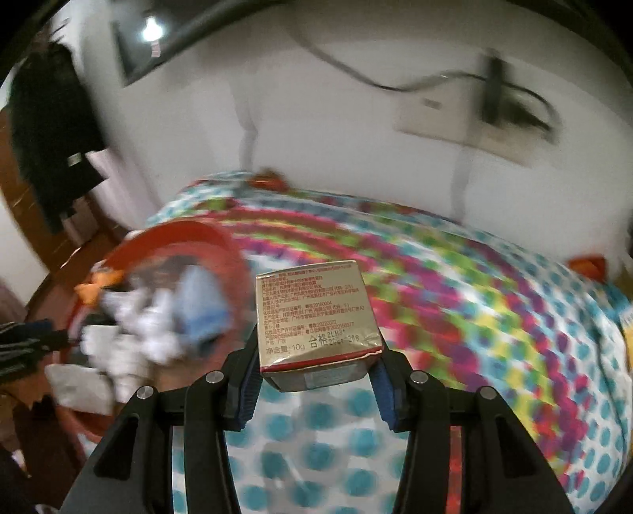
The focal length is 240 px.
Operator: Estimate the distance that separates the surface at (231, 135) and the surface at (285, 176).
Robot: Around 0.142 metres.
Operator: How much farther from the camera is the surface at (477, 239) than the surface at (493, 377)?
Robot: Around 0.111 metres.
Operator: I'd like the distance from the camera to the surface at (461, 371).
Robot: Around 0.166 metres.
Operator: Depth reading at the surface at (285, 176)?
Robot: Around 0.408 metres.
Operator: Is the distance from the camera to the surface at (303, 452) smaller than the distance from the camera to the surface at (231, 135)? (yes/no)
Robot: Yes.
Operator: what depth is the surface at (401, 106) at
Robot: Around 0.228 metres.
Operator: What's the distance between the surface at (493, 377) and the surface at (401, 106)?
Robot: Around 0.300 metres.
